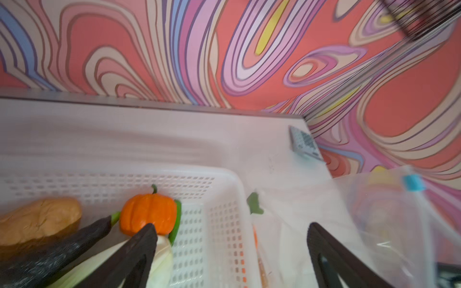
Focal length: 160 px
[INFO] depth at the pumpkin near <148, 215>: 0.221 metres.
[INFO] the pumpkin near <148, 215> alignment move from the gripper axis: 0.113 metres left, then 0.097 metres down.
